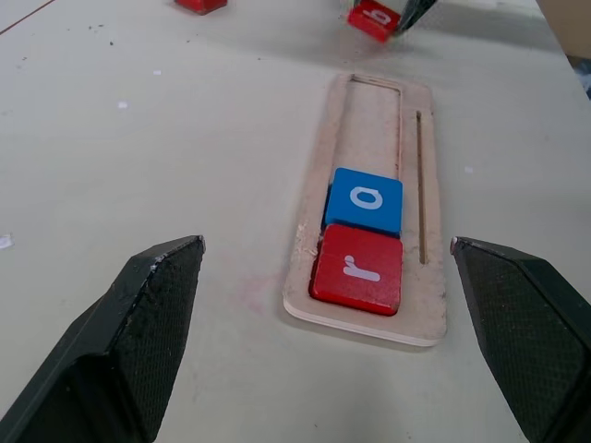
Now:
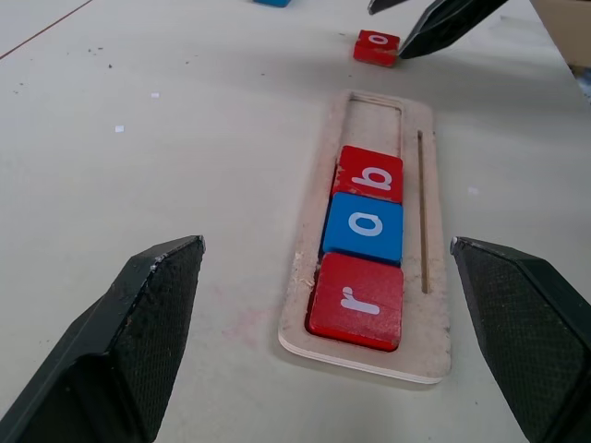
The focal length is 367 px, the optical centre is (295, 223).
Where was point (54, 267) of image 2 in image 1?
[64, 235]
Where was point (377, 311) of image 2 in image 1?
[377, 278]
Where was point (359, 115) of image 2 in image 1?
[359, 96]
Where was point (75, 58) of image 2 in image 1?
[76, 34]
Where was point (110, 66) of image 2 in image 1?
[111, 44]
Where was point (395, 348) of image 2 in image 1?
[394, 312]
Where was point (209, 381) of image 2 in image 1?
[217, 342]
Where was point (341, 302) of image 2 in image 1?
[343, 269]
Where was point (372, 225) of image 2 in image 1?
[373, 199]
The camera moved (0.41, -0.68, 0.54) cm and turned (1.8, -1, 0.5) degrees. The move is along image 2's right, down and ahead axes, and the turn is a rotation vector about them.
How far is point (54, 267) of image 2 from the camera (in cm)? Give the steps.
Match in image 1: (64, 235)
Lens distortion: small
Without the rotation = (64, 235) rotated by (-1.8, 1, -0.5) degrees = (73, 248)
Parallax in x = 73 - 54 = 19 px
Pixels from centre = 73 - 295 = -222 px
Depth = (focal length * move right - pixels from centre * move ahead) / parallax = (367 * 0.41 - (-222) * 0.54) / 19 = (150.47 - (-119.88)) / 19 = 270.35 / 19 = 14.2 cm
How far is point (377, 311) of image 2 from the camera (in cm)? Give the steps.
Match in image 1: (377, 278)
Lens distortion: small
Without the rotation = (377, 278) rotated by (-1.8, 1, -0.5) degrees = (385, 289)
Parallax in y = 289 - 311 = -22 px
Pixels from centre = 289 - 223 = 66 px
Depth = (focal length * move down - pixels from centre * move ahead) / parallax = (367 * (-0.68) - 66 * 0.54) / (-22) = (-249.56 - 35.64) / (-22) = -285.2 / (-22) = 13.0 cm
